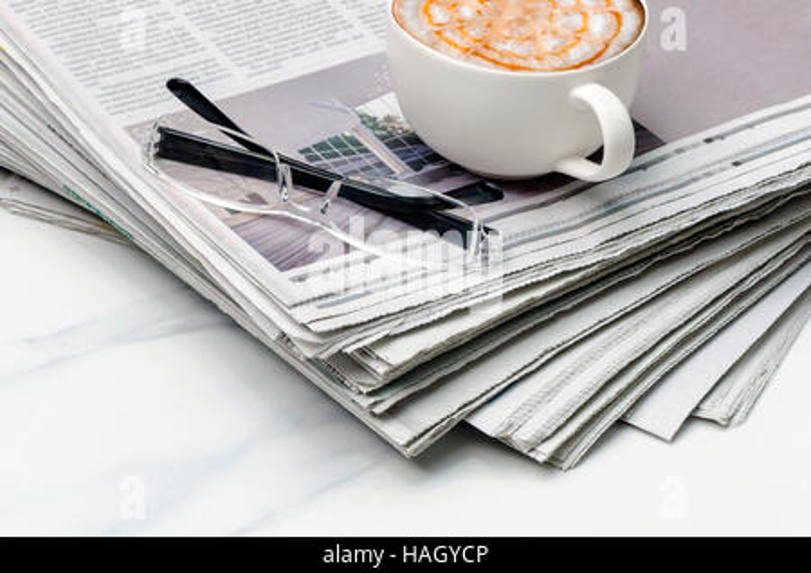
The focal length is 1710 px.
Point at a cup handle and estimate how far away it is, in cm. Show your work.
Location: (610, 134)
Opposite edges: (601, 181), (604, 87)
Apparent span = sqrt((604 - 601)^2 + (181 - 87)^2) = 94 px
Actual span ≈ 3.4 cm
Depth = focal length * actual span / apparent span = 1710 * 3.4 / 94 = 61.9 cm
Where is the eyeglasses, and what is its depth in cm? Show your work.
Location: (314, 191)
Opposite edges: (148, 137), (494, 245)
Apparent span = sqrt((494 - 148)^2 + (245 - 137)^2) = 362 px
Actual span ≈ 13.7 cm
Depth = focal length * actual span / apparent span = 1710 * 13.7 / 362 = 64.7 cm
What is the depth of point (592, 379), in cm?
60.6
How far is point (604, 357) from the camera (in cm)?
61.6
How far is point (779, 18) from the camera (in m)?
0.774
